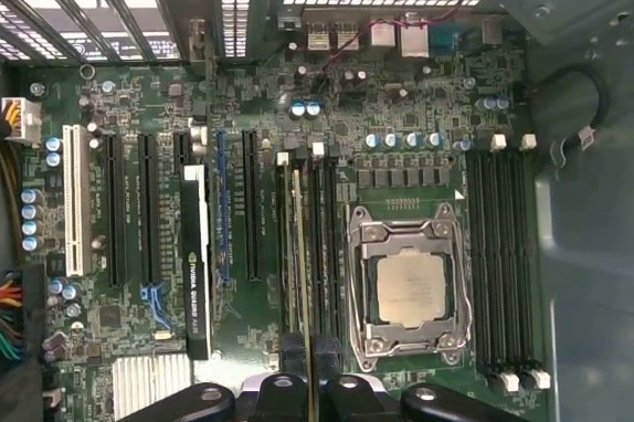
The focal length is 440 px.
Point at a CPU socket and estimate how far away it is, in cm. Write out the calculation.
Location: (409, 284)
Edges: (404, 219), (412, 354)
Span in pixels = √((412 − 404)² + (354 − 219)²) = 135 px
Actual span ≈ 8.4 cm
Depth = focal length × actual span ÷ span in pixels = 440 × 8.4 ÷ 135 = 27.4 cm
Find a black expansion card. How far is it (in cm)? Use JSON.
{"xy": [194, 255], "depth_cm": 19.7}
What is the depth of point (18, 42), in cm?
22.1
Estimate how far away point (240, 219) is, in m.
0.268
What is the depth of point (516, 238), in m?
0.282
